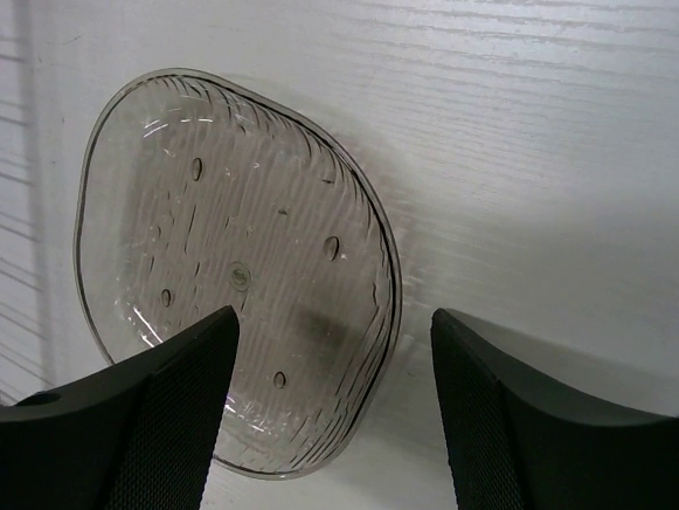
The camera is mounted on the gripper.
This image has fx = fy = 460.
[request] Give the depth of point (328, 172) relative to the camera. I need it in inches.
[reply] 6.2 in.
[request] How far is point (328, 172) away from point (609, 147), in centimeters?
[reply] 8.5 cm.
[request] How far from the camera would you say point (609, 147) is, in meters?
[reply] 0.118 m.
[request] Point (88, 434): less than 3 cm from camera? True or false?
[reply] False.
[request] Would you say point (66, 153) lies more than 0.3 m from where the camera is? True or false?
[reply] False.
